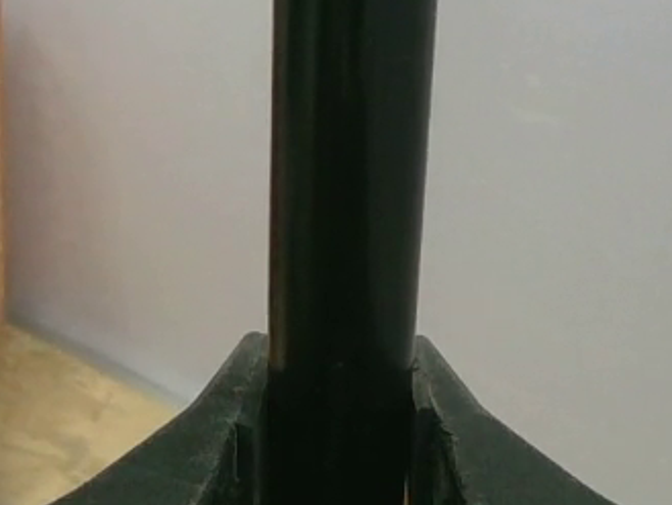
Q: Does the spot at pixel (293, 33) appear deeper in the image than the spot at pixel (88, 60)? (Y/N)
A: N
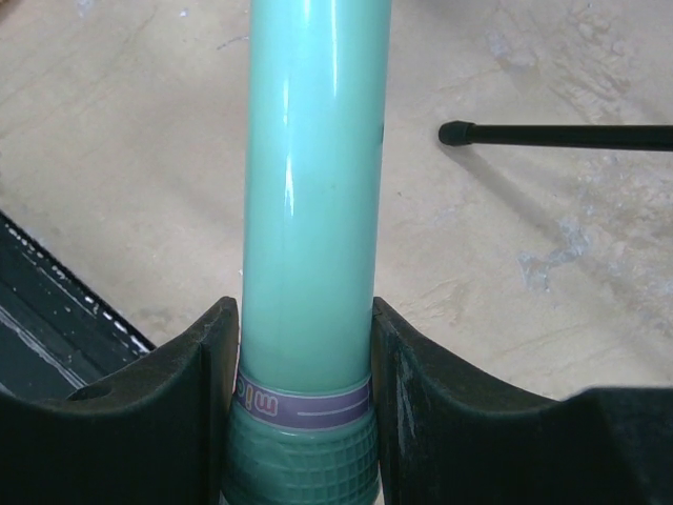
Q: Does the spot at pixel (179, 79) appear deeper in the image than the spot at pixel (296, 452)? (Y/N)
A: Y
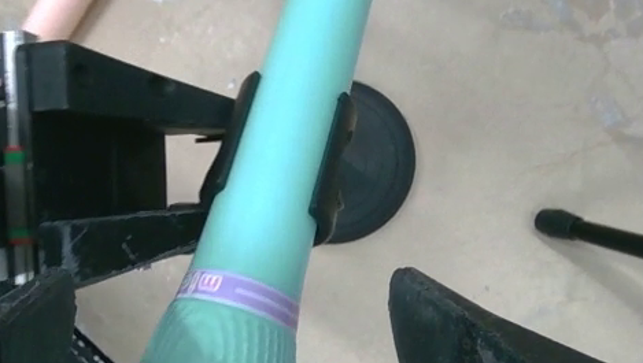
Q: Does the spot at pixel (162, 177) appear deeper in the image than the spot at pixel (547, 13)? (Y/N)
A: N
